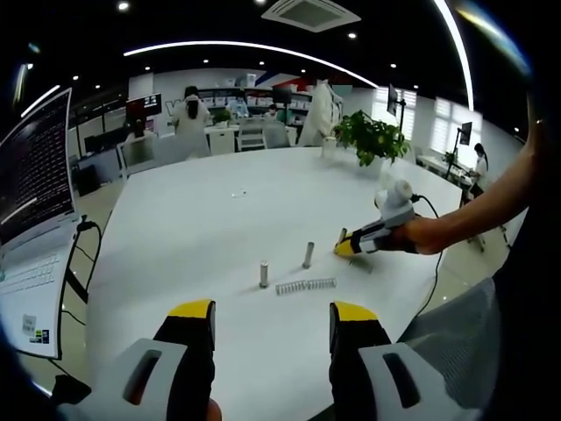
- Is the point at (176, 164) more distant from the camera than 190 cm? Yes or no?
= no
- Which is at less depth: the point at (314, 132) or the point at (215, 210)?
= point at (215, 210)
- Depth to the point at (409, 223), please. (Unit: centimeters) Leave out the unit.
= 26.4
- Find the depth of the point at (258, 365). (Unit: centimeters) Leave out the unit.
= 18.9
